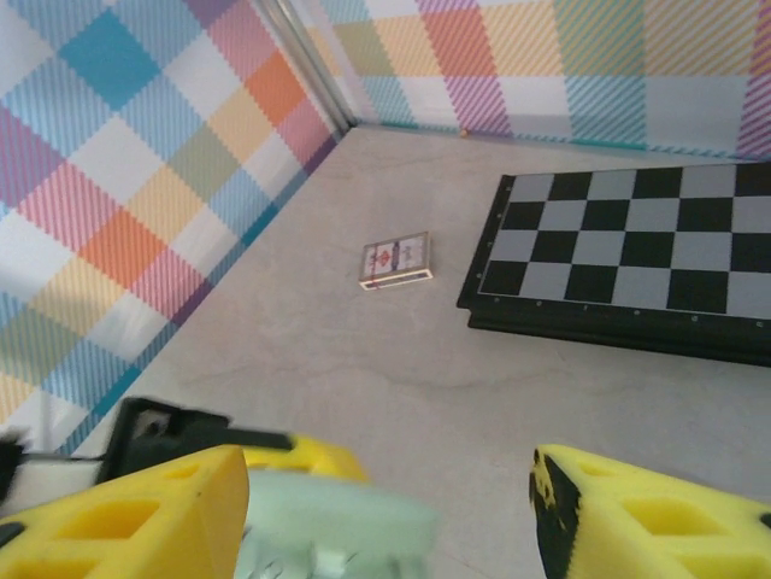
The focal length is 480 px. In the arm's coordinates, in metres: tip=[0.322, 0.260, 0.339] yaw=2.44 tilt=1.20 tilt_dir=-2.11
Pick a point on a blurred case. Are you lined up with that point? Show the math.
Blurred case: at (337, 531)
Spot straight below the gripper: (421, 498)
Gap right in the image ~ -0.018 m
Gap up in the image ~ -0.006 m
Image right, in the arm's axes = (cos(yaw), sin(yaw)) = (cos(2.44), sin(2.44)) = (-0.764, 0.645)
Image up, in the arm's axes = (-sin(yaw), cos(yaw)) = (-0.645, -0.764)
Move = gap right * image right + gap up * image up = -0.018 * (-0.764, 0.645) + (-0.006) * (-0.645, -0.764) = (0.018, -0.007) m
Target = tip + move = (0.322, 0.260) + (0.018, -0.007) = (0.340, 0.253) m
Length of the move = sqrt(0.018**2 + (-0.007)**2) = 0.019 m
Lined up (within 0.02 m)? 0.019 < 0.02, so yes
